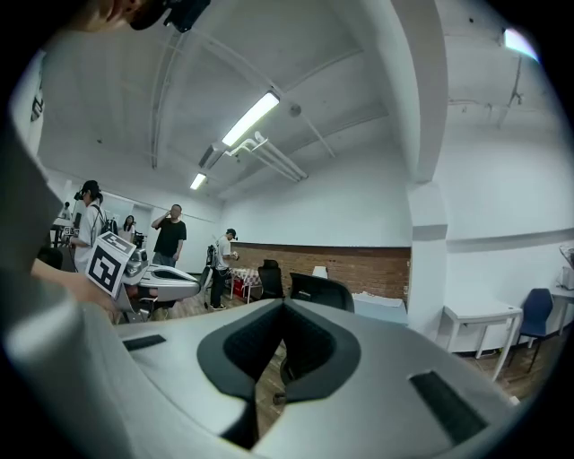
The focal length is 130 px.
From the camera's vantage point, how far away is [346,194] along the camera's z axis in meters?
1.819

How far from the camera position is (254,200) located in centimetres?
341.9

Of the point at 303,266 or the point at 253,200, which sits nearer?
the point at 303,266

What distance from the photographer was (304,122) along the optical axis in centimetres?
169.6

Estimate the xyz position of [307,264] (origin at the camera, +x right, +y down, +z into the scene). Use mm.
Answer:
(322, 576, 2110)

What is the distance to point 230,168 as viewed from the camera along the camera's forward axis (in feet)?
9.737

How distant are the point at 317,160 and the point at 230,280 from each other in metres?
3.294

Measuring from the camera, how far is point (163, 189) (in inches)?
126.38

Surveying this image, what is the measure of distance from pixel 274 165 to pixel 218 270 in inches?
79.66

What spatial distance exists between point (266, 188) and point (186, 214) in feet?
9.492

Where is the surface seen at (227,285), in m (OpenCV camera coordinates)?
(-1.555, 1.479, 3.220)

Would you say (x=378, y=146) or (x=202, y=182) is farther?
(x=202, y=182)

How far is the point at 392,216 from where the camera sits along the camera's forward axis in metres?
1.368

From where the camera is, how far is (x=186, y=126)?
5.729 feet

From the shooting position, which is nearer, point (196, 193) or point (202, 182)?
point (202, 182)

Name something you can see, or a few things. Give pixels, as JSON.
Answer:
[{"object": "chair", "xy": [321, 291]}]

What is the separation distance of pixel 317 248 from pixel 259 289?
4.964ft

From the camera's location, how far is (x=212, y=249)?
2.130 m
